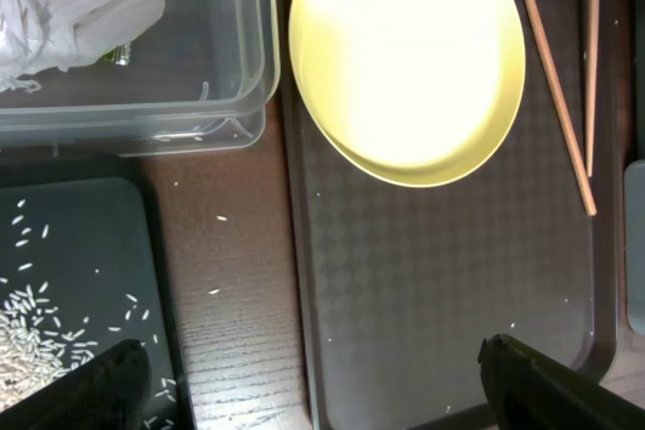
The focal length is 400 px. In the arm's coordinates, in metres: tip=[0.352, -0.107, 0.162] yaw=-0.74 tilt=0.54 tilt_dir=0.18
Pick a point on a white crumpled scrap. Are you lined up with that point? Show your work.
White crumpled scrap: pixel (30, 43)
Where the gripper would land: (221, 262)
Error right in the picture ≈ -0.091 m
Error up in the picture ≈ 0.110 m
Picture right, in the arm's axes = (cos(yaw), sin(yaw)) = (cos(-0.74), sin(-0.74)) = (0.738, -0.674)
Picture up, in the arm's axes = (-sin(yaw), cos(yaw)) = (0.674, 0.738)
Move = error right × picture right + error up × picture up = -0.091 × (0.738, -0.674) + 0.110 × (0.674, 0.738) = (0.007, 0.143) m
Target = tip + move = (0.352, -0.107) + (0.007, 0.143) = (0.359, 0.036) m
Distance to move = √(0.007² + 0.143²) = 0.143 m
Lined up (within 0.02 m)? 0.143 ≥ 0.02, so no
